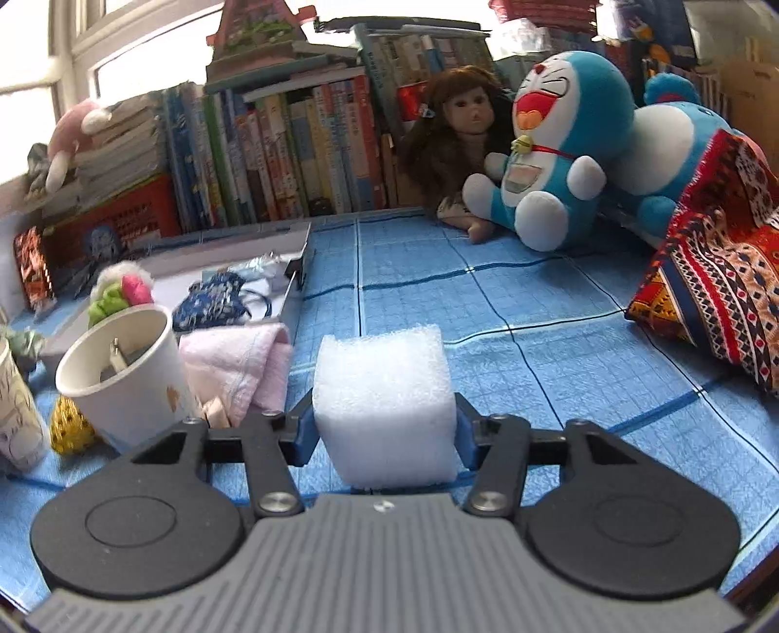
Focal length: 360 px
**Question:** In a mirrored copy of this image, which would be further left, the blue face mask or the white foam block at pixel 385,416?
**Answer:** The white foam block

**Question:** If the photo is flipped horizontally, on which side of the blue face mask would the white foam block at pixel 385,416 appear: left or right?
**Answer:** Left

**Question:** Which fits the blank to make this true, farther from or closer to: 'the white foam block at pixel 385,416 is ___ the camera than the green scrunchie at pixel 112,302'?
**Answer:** Closer to

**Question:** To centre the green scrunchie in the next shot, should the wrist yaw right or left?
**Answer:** Left

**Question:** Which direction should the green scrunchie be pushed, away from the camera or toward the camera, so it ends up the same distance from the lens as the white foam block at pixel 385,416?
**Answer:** Toward the camera

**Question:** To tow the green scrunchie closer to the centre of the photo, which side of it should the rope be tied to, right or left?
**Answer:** Right

